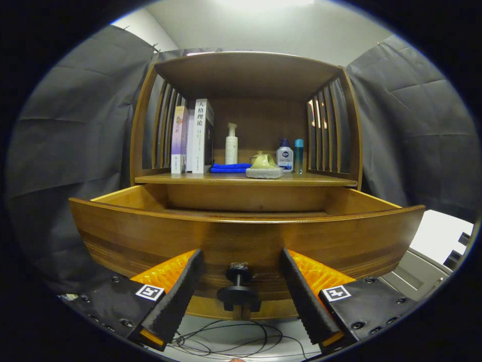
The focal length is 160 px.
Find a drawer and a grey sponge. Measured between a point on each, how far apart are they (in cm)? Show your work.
Drawer: pixel (149, 221), depth ≈ 14.1 cm
Grey sponge: pixel (254, 172), depth ≈ 34.8 cm
Difference in the image plane ≈ 13.7 cm
Depth difference = 34.8 - 14.1 = 20.7 cm
Distance = sqrt(difference in the image plane^2 + depth difference^2) = sqrt(13.7^2 + 20.7^2) = 24.8 cm
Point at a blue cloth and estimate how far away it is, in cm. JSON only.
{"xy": [236, 165], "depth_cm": 51.9}
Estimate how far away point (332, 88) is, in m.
0.38
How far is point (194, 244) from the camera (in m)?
0.14
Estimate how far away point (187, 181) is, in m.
0.32
